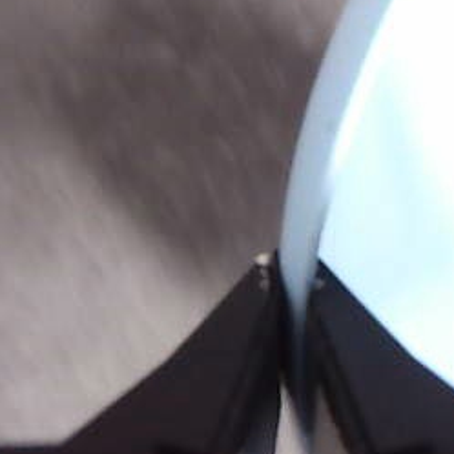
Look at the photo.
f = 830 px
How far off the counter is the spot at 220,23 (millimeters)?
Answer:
0 millimetres.
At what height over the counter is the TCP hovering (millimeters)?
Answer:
128 millimetres.
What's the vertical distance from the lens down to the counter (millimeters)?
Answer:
254 millimetres.
